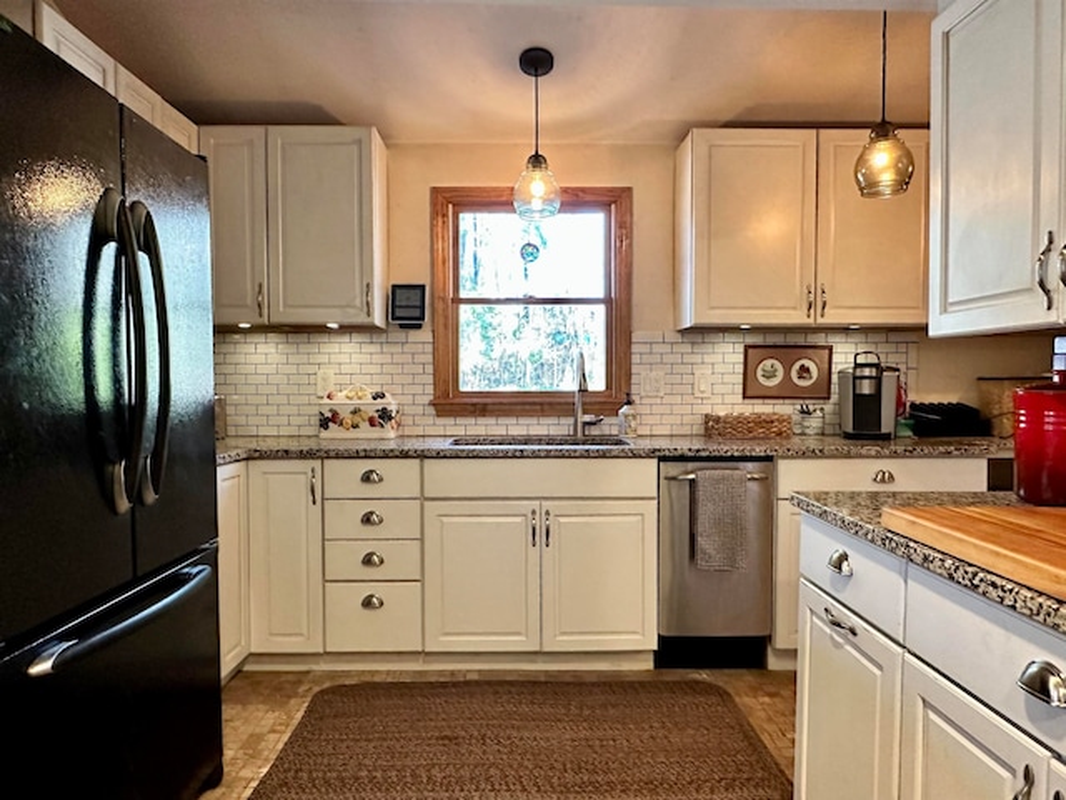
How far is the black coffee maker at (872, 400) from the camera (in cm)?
277.1
